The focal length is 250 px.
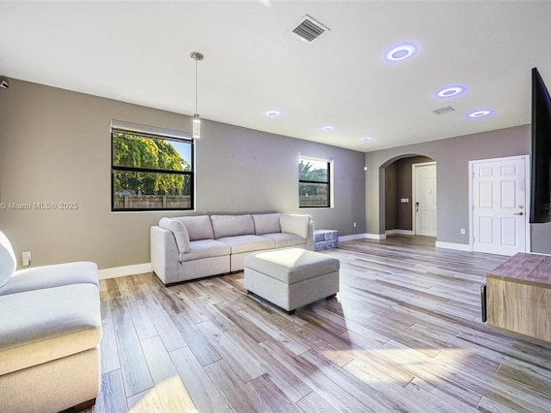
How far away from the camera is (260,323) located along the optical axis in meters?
2.21

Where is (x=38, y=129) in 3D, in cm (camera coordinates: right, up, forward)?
(-288, 93, 294)

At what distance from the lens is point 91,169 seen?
3.29 m

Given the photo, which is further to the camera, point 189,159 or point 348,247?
point 348,247

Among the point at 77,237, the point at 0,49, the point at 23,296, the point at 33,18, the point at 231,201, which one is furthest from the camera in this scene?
the point at 231,201

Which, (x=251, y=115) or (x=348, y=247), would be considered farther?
(x=348, y=247)

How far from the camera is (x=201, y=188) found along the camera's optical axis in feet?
13.9

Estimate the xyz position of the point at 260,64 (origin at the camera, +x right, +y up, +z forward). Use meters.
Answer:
(-0.16, 1.46, 2.61)

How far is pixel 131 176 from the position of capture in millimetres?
3657

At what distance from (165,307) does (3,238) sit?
1.47 meters

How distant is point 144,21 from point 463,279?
4572 mm

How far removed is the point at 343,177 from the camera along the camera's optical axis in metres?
6.81

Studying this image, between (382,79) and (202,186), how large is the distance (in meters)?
2.99

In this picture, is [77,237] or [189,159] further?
[189,159]

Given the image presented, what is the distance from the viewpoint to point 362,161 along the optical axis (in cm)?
732

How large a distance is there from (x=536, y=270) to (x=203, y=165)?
160 inches

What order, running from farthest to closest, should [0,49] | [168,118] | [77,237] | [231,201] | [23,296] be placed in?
[231,201] → [168,118] → [77,237] → [0,49] → [23,296]

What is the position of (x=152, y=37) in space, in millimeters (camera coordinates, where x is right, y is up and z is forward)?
(-1072, 1470, 2161)

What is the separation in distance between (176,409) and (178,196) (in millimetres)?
3227

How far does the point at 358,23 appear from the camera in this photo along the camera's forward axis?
2.05 meters

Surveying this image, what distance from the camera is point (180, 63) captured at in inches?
101

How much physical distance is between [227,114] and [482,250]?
5.72m

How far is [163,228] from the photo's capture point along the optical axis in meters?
3.41
